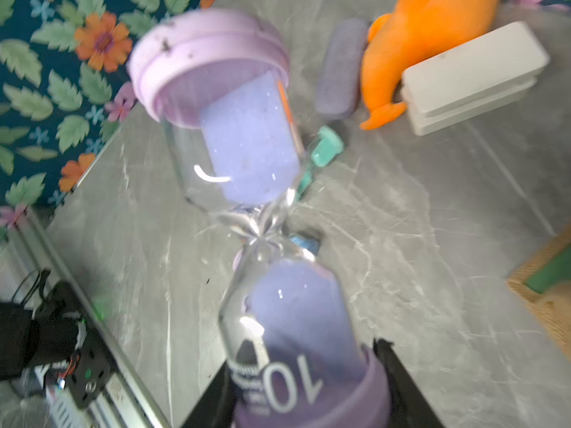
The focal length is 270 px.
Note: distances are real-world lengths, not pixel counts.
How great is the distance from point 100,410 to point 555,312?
21.93 inches

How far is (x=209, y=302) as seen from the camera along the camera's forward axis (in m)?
0.40

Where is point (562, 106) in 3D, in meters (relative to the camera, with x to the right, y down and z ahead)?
(0.329, -0.119, 0.301)

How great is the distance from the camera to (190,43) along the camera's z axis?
7.4 centimetres

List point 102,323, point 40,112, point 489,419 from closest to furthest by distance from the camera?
1. point 489,419
2. point 102,323
3. point 40,112

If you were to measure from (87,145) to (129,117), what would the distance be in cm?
11.3

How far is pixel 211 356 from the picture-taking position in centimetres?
37.8

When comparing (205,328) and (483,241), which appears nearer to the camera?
(483,241)

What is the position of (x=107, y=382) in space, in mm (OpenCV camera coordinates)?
(-260, 230, 422)

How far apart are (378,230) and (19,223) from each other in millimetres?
718

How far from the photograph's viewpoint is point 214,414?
0.07 meters

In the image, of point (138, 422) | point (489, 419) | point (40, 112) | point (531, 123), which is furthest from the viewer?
point (40, 112)

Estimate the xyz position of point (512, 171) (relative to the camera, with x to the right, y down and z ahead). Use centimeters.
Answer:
(26.6, -4.6, 30.4)

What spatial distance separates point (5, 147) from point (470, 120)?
0.77 meters

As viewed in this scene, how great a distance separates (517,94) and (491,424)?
332 mm

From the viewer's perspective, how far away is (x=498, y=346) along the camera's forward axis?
0.889ft

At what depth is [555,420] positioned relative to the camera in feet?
0.80

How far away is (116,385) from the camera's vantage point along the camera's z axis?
1.364 feet

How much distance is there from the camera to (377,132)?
37.3cm

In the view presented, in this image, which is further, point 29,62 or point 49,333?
point 29,62

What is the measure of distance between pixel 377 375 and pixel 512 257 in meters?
0.31

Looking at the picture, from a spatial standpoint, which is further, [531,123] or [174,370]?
[174,370]

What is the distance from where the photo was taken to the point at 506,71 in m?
0.28
